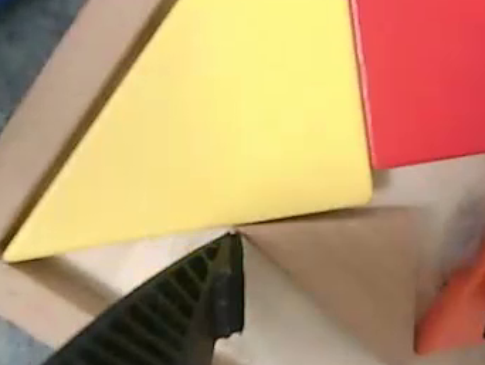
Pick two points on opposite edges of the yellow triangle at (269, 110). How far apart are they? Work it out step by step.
True span ≈ 4.8 cm
Endpoints: (157, 32), (370, 180)
Apparent span = sqrt((370 - 157)^2 + (180 - 32)^2) = 259 px
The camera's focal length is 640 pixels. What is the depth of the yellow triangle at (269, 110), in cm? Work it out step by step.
Distance = focal length * true span / apparent span = 640 * 4.8 / 259 = 11.9 cm
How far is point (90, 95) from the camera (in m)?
0.118
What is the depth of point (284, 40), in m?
0.117
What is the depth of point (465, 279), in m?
0.130
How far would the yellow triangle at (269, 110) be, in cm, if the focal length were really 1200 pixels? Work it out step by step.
Distance = focal length * true span / apparent span = 1200 * 4.8 / 259 = 22.2 cm
